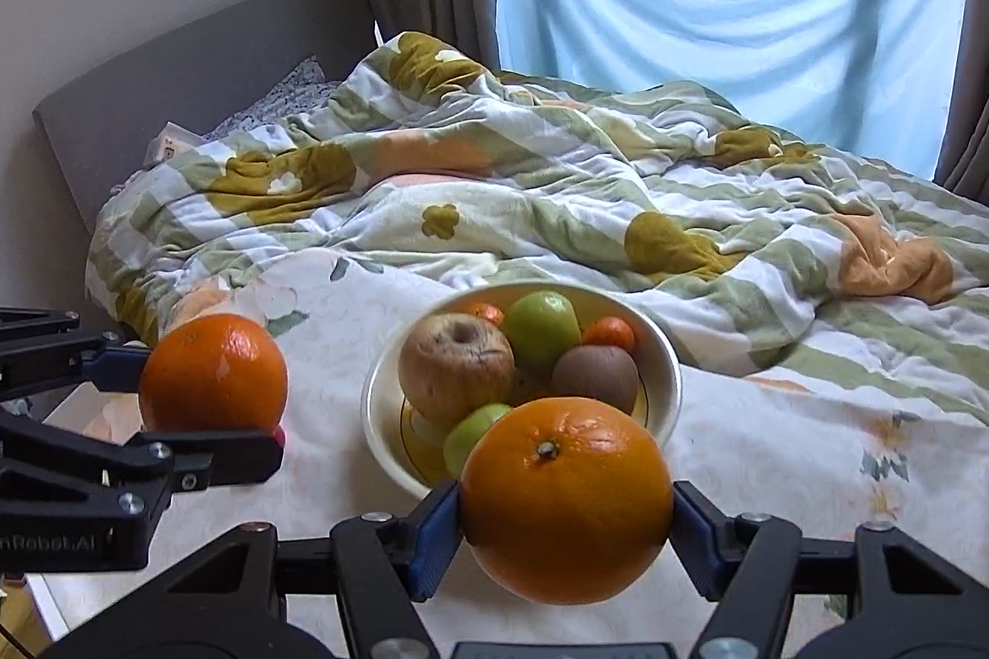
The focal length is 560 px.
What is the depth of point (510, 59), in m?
1.529
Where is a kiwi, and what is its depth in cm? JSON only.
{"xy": [596, 377], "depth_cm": 31.8}
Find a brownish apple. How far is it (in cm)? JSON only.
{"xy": [455, 366], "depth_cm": 30.0}
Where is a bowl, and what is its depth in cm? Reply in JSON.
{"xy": [663, 354], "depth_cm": 34.1}
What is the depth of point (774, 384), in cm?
57.1
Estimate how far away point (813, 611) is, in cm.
24.5
